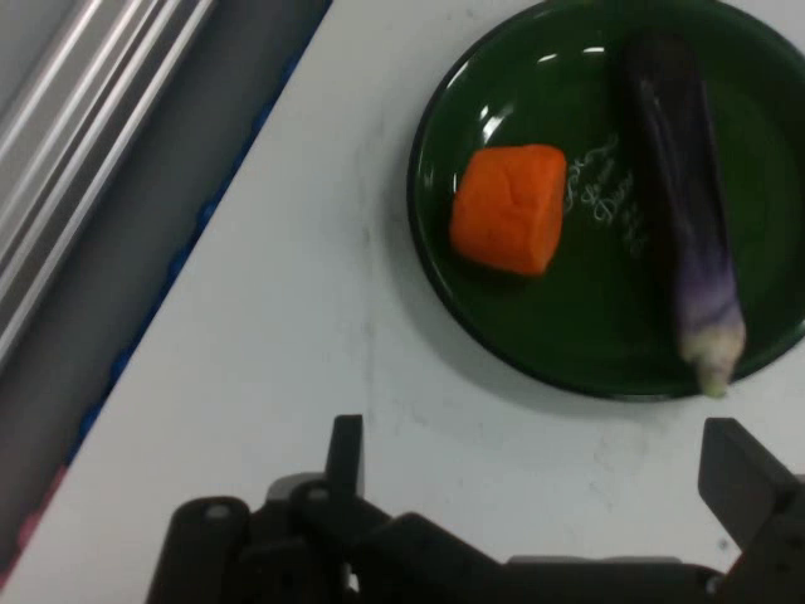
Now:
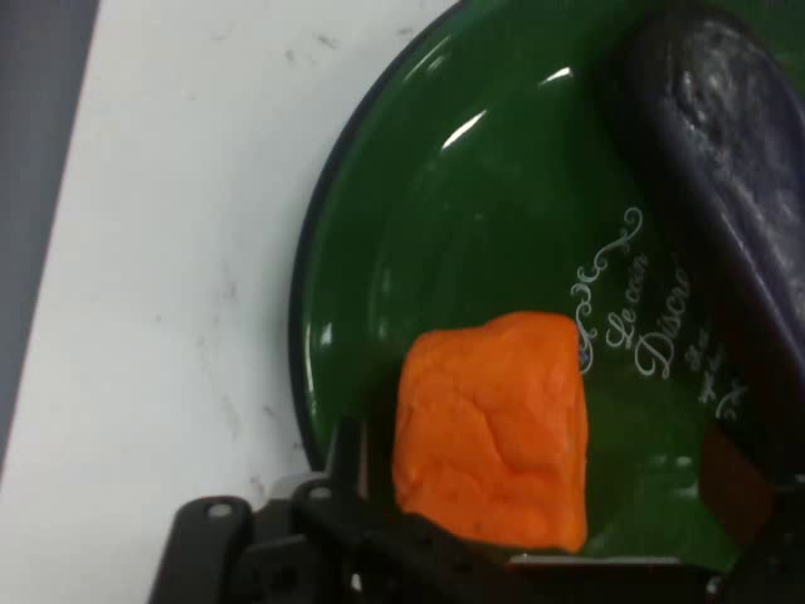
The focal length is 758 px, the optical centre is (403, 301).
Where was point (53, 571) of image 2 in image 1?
[230, 240]
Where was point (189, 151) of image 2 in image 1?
[375, 34]
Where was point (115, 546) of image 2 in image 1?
[270, 234]
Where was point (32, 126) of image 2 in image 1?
out of view
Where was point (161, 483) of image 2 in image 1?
[307, 206]
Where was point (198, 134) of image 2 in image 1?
[383, 26]
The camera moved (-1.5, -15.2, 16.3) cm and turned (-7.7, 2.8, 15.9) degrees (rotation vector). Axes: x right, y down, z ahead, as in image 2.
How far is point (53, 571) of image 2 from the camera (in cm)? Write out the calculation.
Same point in image 1: (230, 240)
Lens distortion: small
With the camera's turn undone = (230, 240) rotated by (7.7, -2.8, -15.9) degrees = (163, 193)
Shift in y = 193 - 571 = -378 px
Pixels from centre = 193 - 301 = -108 px
Depth = (focal length * move down - pixels from centre * move ahead) / shift = (758 * (-15.2) - (-108) * 16.3) / (-378) = (-11521.6 - (-1760.4)) / (-378) = -9761.2 / (-378) = 25.8 cm
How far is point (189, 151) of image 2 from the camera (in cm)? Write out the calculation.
Same point in image 1: (375, 34)
Lens distortion: small
With the camera's turn undone = (375, 34) rotated by (7.7, -2.8, -15.9) degrees = (244, -63)
Shift in y = -63 - 151 = -214 px
Pixels from centre = -63 - 301 = -364 px
Depth = (focal length * move down - pixels from centre * move ahead) / shift = (758 * (-15.2) - (-364) * 16.3) / (-214) = (-11521.6 - (-5933.2)) / (-214) = -5588.4 / (-214) = 26.1 cm
